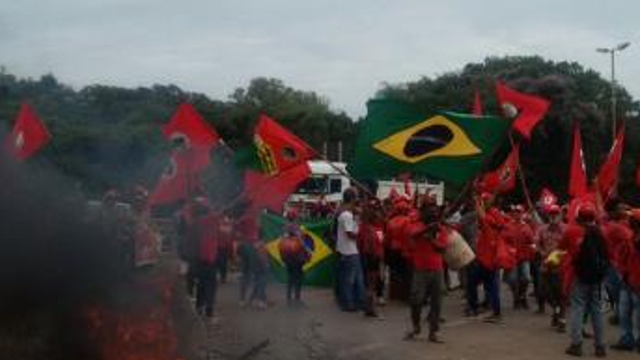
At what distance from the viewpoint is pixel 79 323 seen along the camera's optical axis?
6.05 metres

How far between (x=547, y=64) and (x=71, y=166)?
151 ft

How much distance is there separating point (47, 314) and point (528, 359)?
5293mm

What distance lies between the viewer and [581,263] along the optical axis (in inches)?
392

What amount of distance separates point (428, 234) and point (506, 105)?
11.7 feet

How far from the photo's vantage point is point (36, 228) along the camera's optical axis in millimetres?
6887

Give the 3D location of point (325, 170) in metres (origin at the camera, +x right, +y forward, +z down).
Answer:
(0.22, 34.70, -0.36)

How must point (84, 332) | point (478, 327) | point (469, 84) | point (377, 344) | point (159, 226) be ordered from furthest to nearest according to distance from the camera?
1. point (469, 84)
2. point (159, 226)
3. point (478, 327)
4. point (377, 344)
5. point (84, 332)

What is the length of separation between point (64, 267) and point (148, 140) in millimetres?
10001

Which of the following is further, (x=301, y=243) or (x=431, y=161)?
(x=301, y=243)

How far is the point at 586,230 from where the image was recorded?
9938 millimetres

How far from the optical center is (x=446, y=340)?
10626 millimetres

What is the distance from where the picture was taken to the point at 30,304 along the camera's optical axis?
21.2 feet

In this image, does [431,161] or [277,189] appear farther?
[277,189]

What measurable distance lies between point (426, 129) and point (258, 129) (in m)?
3.29

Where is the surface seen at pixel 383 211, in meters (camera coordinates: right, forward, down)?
(1.00, 14.44, 0.50)

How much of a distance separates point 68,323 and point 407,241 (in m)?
5.81

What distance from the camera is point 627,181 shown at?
47.5 metres

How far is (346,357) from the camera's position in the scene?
27.5ft

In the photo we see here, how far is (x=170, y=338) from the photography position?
6.07 m

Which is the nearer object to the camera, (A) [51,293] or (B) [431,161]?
(A) [51,293]

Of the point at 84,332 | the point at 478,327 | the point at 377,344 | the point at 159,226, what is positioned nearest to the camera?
the point at 84,332

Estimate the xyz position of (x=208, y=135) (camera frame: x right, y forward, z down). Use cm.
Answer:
(-149, 1233, -60)
